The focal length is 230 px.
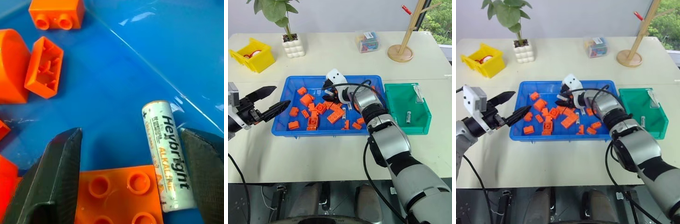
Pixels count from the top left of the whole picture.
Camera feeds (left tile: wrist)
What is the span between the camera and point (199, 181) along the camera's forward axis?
0.085 metres

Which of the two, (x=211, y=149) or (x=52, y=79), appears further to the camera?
(x=52, y=79)

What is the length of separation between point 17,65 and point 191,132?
9.1 cm

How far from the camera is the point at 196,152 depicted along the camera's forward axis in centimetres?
8.9

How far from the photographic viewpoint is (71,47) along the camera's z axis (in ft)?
0.491

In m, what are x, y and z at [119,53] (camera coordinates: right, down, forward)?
(0.005, -0.036, 0.143)

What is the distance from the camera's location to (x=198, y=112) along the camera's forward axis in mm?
122

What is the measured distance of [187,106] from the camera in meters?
0.124

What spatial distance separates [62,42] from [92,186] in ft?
0.328

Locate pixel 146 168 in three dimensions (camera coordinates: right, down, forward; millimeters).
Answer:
(15, 25, 99)

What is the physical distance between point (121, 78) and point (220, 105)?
0.053m

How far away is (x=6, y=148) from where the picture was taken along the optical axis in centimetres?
11.6

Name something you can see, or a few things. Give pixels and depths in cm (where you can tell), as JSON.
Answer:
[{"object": "blue bin", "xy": [215, 34]}, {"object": "orange bricks", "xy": [116, 209], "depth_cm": 9.0}]

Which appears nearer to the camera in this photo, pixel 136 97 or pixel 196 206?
pixel 196 206

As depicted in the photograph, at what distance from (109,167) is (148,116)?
0.031 meters

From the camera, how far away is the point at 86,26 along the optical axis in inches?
6.22

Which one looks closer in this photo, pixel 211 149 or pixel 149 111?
pixel 211 149

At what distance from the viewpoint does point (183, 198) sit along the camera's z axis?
0.090 m
